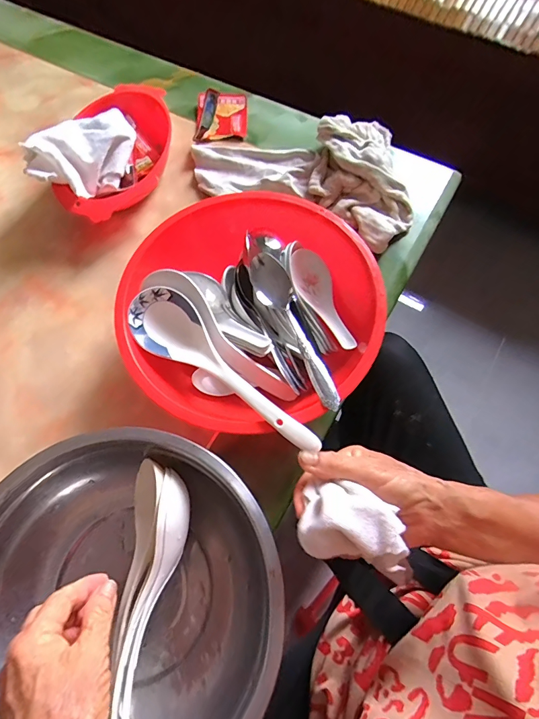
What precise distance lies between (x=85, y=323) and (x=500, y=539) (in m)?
0.46

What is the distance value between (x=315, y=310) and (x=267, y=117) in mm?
334

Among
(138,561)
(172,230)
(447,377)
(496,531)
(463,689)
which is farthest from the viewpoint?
(447,377)

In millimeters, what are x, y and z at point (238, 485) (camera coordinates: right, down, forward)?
(-25, 102, 318)

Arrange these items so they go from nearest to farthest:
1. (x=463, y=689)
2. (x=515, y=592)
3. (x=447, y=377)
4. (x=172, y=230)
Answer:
(x=463, y=689) → (x=515, y=592) → (x=172, y=230) → (x=447, y=377)

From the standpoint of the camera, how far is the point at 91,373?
1.420ft

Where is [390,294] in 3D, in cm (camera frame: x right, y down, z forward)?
(14.0, -7.5, 45.7)

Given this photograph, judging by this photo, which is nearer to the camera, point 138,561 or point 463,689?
point 463,689

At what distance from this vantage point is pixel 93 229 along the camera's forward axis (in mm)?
500

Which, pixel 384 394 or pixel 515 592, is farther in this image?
pixel 384 394

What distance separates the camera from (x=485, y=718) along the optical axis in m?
0.21

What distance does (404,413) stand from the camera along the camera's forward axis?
1.498ft

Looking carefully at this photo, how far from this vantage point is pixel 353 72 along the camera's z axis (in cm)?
84.9

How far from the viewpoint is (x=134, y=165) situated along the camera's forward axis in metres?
0.50

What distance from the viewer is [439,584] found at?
367 mm

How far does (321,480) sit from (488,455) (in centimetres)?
93.5

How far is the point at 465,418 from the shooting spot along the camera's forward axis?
40.59 inches

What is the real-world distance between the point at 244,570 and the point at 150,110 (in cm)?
56.0

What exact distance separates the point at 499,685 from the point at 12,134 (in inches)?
31.39

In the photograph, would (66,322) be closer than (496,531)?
No

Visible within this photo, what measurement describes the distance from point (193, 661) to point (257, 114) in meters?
0.65

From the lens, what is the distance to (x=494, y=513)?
1.006 feet

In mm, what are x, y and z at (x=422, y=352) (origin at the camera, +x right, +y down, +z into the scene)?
(376, -17, 968)
